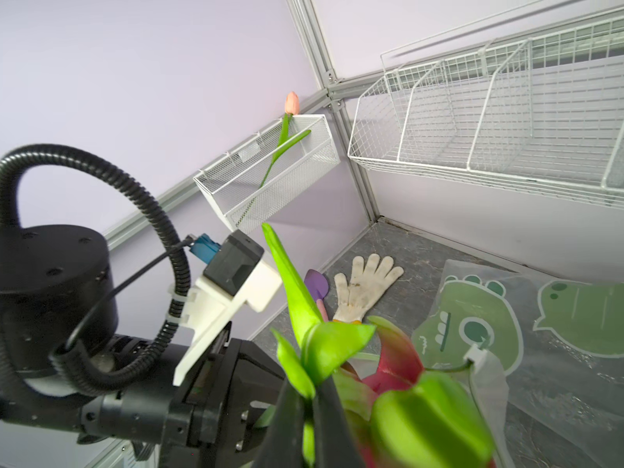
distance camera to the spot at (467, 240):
62.0 cm.
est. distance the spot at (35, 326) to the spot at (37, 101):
49.3 cm.
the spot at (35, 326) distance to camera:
11.3 cm.
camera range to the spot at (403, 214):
76.4 cm.
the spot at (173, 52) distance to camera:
48.4 cm.
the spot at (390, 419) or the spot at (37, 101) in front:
The spot at (390, 419).
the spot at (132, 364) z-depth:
15.3 cm.
